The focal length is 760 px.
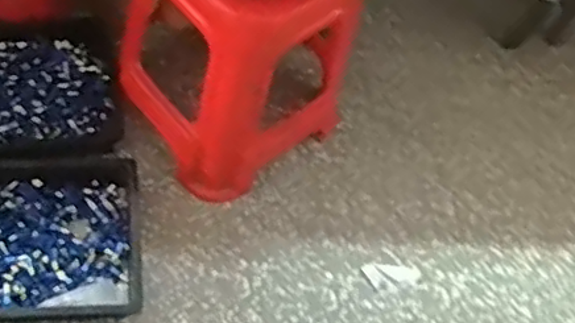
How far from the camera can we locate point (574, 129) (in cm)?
175.7

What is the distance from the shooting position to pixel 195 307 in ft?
4.581

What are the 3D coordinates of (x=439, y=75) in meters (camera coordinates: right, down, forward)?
(0.342, -0.194, 1.781)

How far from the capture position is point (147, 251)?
1.414 metres

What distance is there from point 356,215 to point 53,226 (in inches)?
23.59

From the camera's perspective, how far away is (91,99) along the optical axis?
149.7 cm

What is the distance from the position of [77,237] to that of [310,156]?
51.2 centimetres

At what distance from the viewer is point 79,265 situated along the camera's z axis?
136.1cm

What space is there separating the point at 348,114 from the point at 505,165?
0.351m

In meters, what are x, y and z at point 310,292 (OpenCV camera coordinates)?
(0.042, 0.248, 1.453)

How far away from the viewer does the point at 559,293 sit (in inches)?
61.21

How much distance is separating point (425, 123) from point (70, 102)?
0.766 metres

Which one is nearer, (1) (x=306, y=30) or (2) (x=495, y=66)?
(1) (x=306, y=30)

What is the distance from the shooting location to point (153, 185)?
1495 millimetres

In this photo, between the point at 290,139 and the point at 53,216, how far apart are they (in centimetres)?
46.8

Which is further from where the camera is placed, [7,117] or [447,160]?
[447,160]

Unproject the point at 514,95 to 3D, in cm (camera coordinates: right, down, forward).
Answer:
(50.6, -14.7, 177.9)

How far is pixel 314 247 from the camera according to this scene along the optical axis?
4.931 ft

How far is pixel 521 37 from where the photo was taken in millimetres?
1836

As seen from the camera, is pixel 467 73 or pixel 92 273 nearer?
pixel 92 273

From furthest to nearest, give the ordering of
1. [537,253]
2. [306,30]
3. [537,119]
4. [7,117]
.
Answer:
[537,119] → [537,253] → [7,117] → [306,30]

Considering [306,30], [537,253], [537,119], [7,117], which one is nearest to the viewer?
[306,30]

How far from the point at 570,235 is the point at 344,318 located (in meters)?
0.527
